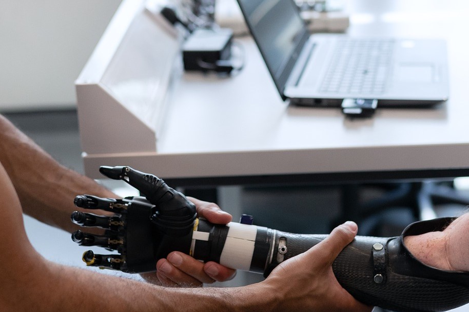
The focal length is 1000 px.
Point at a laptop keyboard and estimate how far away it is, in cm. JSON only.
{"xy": [358, 67], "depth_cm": 154.0}
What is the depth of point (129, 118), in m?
1.257
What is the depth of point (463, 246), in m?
1.172
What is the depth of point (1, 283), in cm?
93.7
